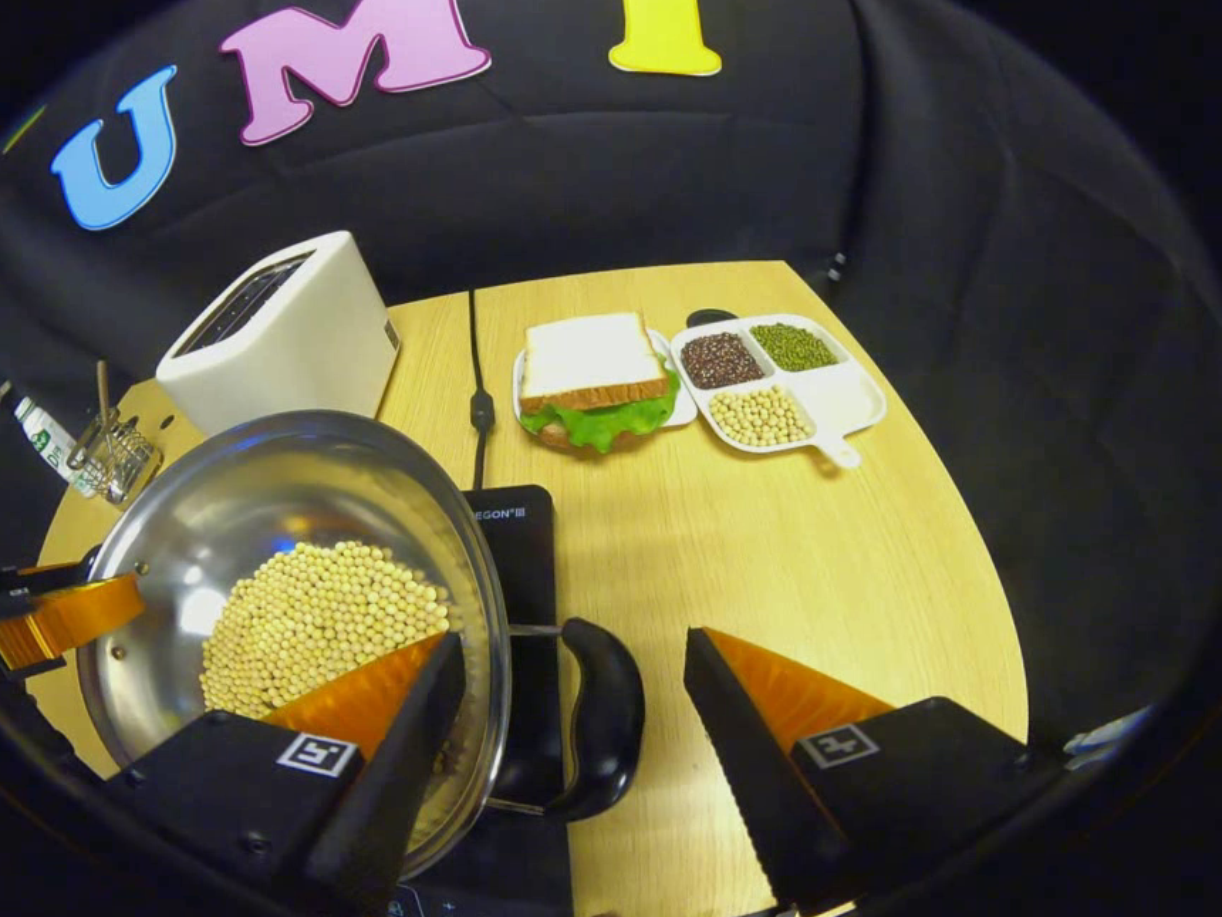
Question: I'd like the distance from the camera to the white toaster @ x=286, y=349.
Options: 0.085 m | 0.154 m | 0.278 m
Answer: 0.278 m

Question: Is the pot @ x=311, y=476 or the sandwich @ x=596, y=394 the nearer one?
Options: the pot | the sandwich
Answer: the pot

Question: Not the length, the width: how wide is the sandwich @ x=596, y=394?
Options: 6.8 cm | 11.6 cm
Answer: 11.6 cm

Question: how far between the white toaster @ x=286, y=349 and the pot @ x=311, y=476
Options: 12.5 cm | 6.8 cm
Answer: 12.5 cm

